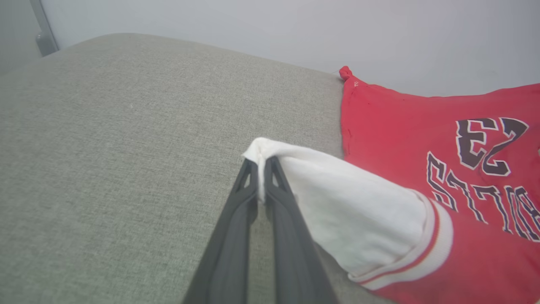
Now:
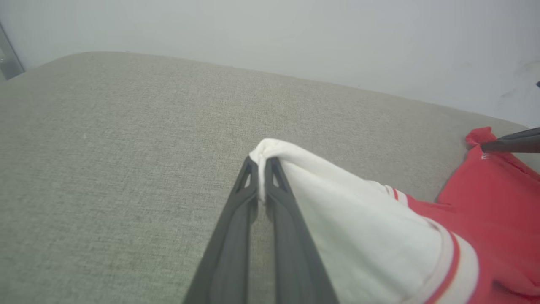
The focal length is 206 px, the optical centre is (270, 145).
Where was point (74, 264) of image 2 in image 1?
[128, 213]
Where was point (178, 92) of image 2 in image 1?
[212, 75]
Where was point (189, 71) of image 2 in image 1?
[221, 57]
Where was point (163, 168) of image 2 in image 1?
[203, 139]
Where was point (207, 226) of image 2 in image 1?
hidden
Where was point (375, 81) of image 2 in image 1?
[397, 82]
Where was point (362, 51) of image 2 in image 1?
[386, 50]
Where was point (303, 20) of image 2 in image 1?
[331, 15]
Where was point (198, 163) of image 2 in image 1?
[233, 138]
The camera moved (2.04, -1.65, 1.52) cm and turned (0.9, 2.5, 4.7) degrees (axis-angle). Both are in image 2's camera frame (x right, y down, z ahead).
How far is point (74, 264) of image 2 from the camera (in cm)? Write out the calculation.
Match in image 1: (128, 213)
Lens distortion: too large to triangulate
Depth ≈ 11.7 cm
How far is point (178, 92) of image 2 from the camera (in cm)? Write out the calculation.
Match in image 1: (212, 75)
Lens distortion: small
With the camera's turn undone = (212, 75) rotated by (-0.9, -2.5, -4.7) degrees = (197, 83)
Parallax in x = 197 − 178 = 19 px
Pixels from centre = 197 − 270 = -73 px
Depth = (focal length × move right − pixels from centre × move ahead) ÷ parallax = (206 × 2.04 − (-73) × 1.52) ÷ 19 = (420.24 − (-110.96)) ÷ 19 = 531.2 ÷ 19 = 28.0 cm
